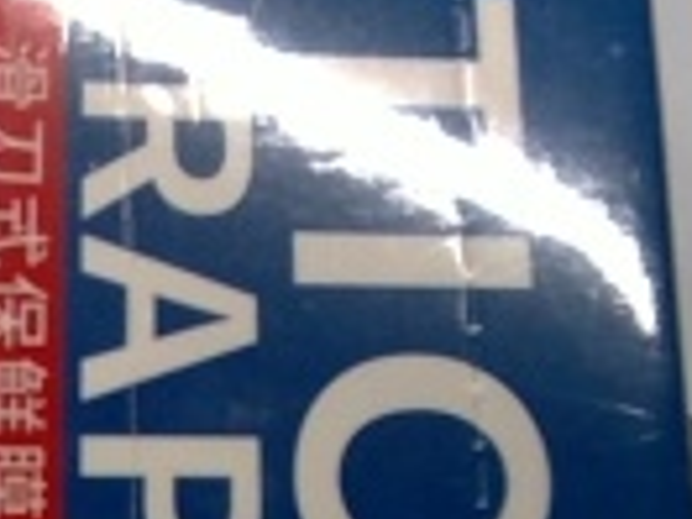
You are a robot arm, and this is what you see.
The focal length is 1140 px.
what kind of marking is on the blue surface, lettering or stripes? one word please lettering
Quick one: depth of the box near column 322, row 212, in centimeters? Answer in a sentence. The camera sees the box near column 322, row 212 at a depth of 7cm.
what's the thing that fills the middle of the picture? it's a shiny package, probably a box, with big printing on it.
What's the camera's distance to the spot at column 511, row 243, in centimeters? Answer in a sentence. The spot at column 511, row 243 lies at roughly 7cm from the camera.
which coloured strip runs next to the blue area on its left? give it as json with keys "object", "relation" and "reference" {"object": "red strip", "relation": "next to", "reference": "blue area"}
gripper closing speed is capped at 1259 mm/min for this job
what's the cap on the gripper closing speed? the gripper closing speed is capped at 1259 mm/min.
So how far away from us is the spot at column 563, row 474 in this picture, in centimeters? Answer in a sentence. Looking through the camera, the spot at column 563, row 474 is about 7cm away.
